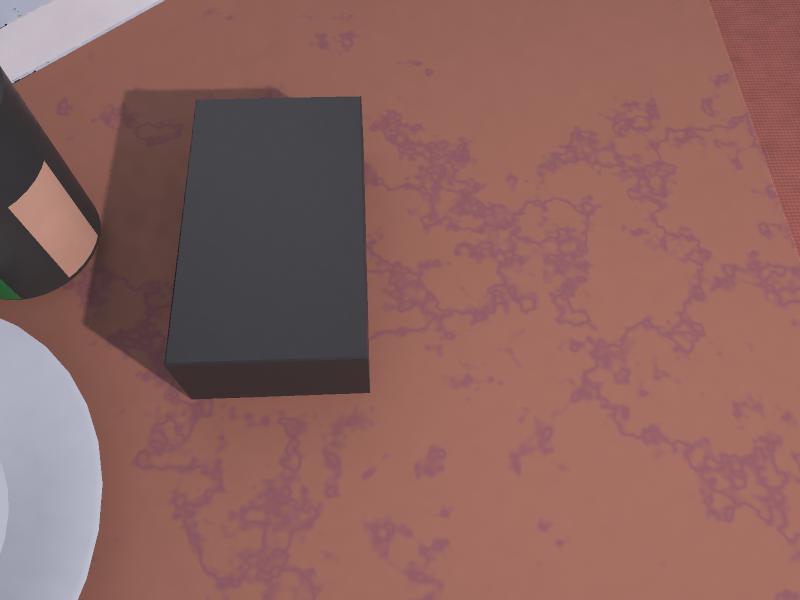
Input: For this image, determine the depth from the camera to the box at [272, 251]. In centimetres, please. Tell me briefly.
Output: About 29.5 cm from the camera.
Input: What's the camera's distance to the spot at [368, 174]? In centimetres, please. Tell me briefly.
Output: 36.9 cm.
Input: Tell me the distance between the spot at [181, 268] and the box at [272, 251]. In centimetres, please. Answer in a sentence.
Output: I get 3.9 cm.
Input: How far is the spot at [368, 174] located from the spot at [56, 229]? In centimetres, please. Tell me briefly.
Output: Roughly 15.7 cm in a straight line.
